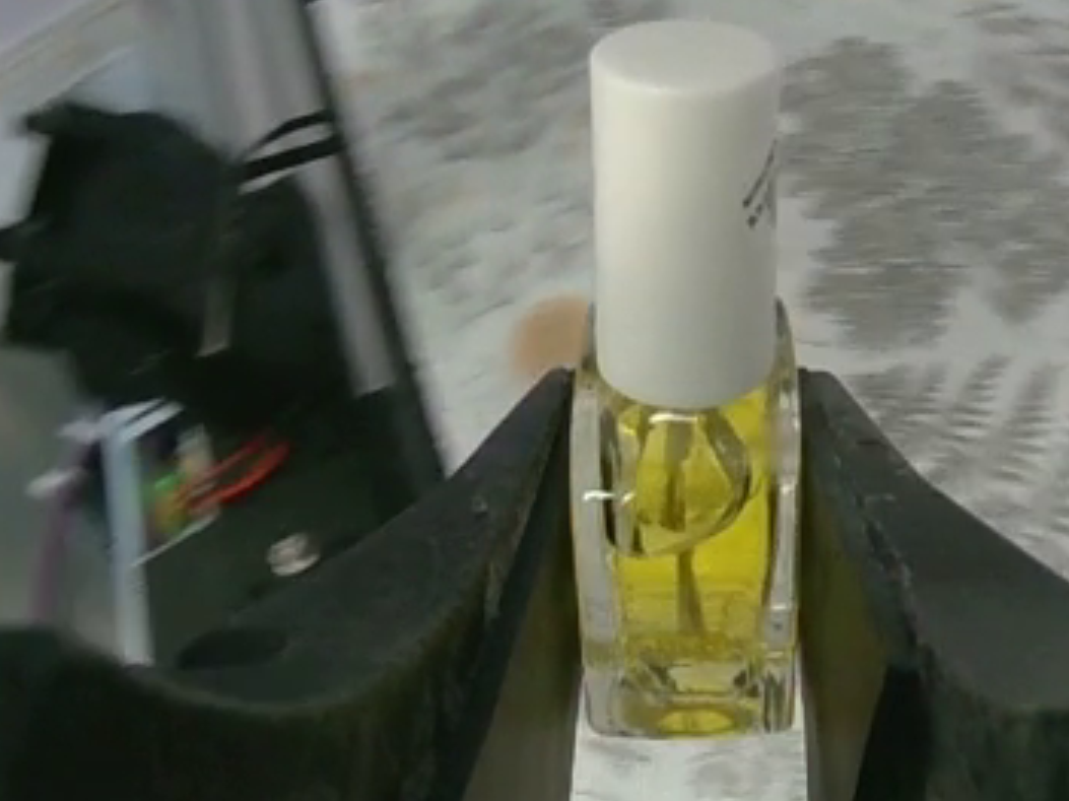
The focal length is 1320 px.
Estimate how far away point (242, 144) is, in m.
0.629
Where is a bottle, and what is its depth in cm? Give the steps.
Position in the image: (689, 415)
Opposite edges: (580, 379), (793, 379)
Apparent size = 793 - 580 = 213 px
Actual size ~ 1.9 cm
Depth = focal length * actual size / apparent size = 1320 * 1.9 / 213 = 11.8 cm
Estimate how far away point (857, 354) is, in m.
0.465
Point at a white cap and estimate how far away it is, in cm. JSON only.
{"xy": [680, 77], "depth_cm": 10.2}
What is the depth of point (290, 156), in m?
0.606
